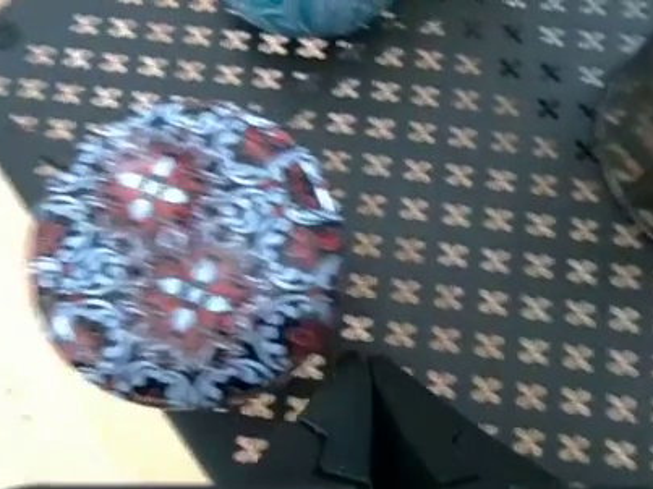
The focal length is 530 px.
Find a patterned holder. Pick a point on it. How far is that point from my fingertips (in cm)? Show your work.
Where the fingertips would meet: at (371, 380), depth ≈ 10.9 cm
Patterned holder: at (190, 237), depth ≈ 9.7 cm
Ahead = object depth − fingertip depth = 9.7 − 10.9 = -1.2 cm
Right of the fingertips ≈ -3.5 cm
Down from the fingertips ≈ -2.8 cm
Distance = √(ahead² + right² + down²) = √((-1.2)² + (-3.5)² + (-2.8)²) = 4.6 cm
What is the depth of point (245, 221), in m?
0.10
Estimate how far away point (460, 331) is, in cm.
13.5
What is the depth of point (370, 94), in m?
0.15
